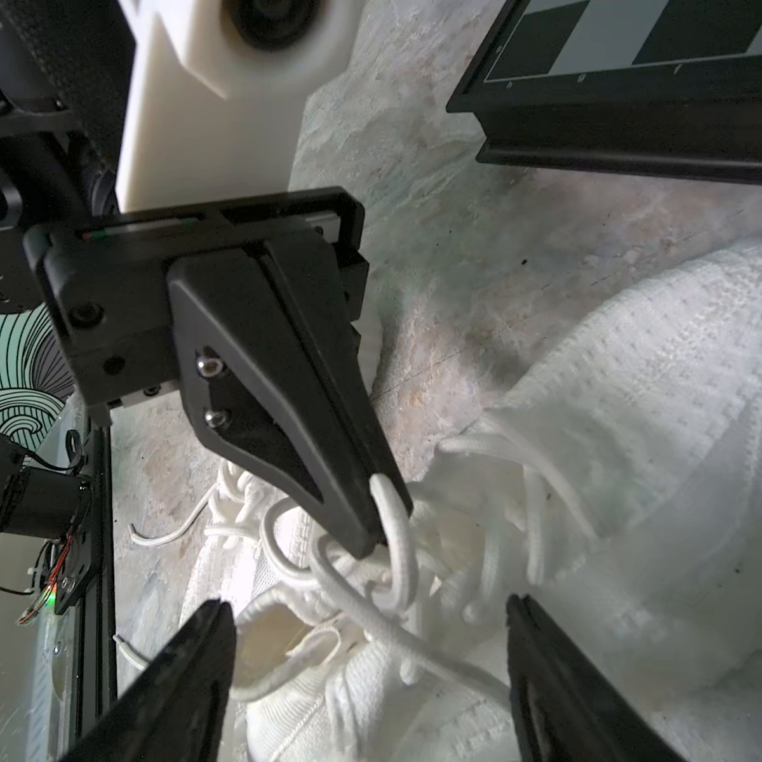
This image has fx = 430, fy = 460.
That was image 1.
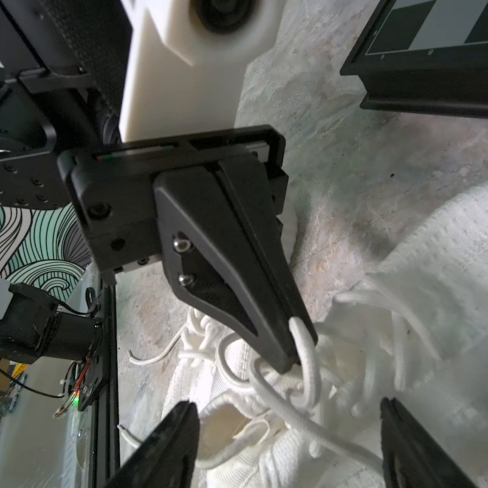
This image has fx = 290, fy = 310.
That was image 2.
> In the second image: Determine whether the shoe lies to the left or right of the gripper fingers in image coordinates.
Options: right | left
right
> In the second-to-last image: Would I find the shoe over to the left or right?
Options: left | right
right
